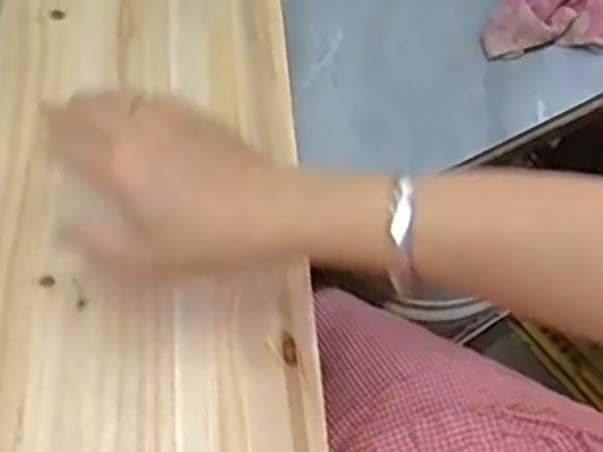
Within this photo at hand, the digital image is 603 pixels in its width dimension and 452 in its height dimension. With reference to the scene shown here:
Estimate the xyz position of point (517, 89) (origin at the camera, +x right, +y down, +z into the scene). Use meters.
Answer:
(0.163, -0.103, 0.576)

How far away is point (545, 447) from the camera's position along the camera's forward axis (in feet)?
1.659

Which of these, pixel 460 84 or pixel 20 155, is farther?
pixel 460 84

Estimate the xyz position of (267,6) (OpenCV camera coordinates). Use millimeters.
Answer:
(-26, -169, 581)

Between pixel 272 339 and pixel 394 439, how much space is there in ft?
0.438

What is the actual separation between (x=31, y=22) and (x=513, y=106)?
364 mm

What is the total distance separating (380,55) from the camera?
590 millimetres

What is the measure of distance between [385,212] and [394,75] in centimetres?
24.5

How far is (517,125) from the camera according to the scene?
564mm

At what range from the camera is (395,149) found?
55.2 centimetres

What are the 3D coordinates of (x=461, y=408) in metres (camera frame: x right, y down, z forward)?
(0.108, 0.120, 0.538)

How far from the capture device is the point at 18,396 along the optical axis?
1.507 ft

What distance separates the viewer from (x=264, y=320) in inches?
18.54

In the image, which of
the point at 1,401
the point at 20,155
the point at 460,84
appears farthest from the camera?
the point at 460,84

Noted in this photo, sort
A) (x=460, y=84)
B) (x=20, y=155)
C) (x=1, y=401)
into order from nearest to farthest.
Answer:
(x=1, y=401)
(x=20, y=155)
(x=460, y=84)

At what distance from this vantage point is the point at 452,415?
53.7cm

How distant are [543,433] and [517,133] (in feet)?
0.668

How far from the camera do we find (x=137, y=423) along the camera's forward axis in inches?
17.74

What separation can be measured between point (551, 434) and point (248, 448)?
20.0 cm

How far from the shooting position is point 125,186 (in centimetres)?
38.4

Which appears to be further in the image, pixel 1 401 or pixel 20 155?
pixel 20 155

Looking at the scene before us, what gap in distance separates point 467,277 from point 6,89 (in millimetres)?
359
